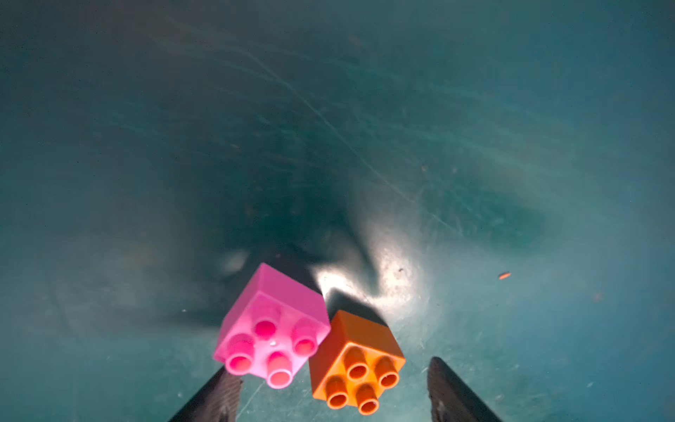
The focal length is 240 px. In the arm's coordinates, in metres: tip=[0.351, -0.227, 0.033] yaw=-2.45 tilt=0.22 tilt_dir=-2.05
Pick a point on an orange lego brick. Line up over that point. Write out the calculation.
Orange lego brick: pixel (357, 362)
Going straight down, the gripper lands at: (334, 348)
Offset right in the image: about 0.008 m
Offset up in the image: about -0.001 m
Image right, in the arm's axes = (cos(yaw), sin(yaw)) = (cos(-2.45), sin(-2.45)) = (-0.770, -0.638)
Image up, in the arm's axes = (-sin(yaw), cos(yaw)) = (0.638, -0.770)
Move = offset right * image right + offset up * image up = 0.008 * (-0.770, -0.638) + (-0.001) * (0.638, -0.770) = (-0.007, -0.004) m
Target = tip + move = (0.351, -0.227) + (-0.007, -0.004) = (0.344, -0.231) m
Distance to move = sqrt((-0.007)^2 + (-0.004)^2) = 0.008 m
Lined up before the move (within 0.02 m)? 0.008 < 0.02, so yes
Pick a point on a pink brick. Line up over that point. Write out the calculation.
Pink brick: pixel (275, 328)
Going straight down, the gripper lands at: (334, 348)
Offset right in the image: about -0.021 m
Offset up in the image: about 0.026 m
Image right, in the arm's axes = (cos(yaw), sin(yaw)) = (cos(-2.45), sin(-2.45)) = (-0.770, -0.638)
Image up, in the arm's axes = (-sin(yaw), cos(yaw)) = (0.638, -0.770)
Move = offset right * image right + offset up * image up = -0.021 * (-0.770, -0.638) + 0.026 * (0.638, -0.770) = (0.033, -0.007) m
Target = tip + move = (0.351, -0.227) + (0.033, -0.007) = (0.384, -0.234) m
Distance to move = sqrt(0.033^2 + (-0.007)^2) = 0.034 m
Lined up before the move (within 0.02 m)? 0.034 >= 0.02, so no
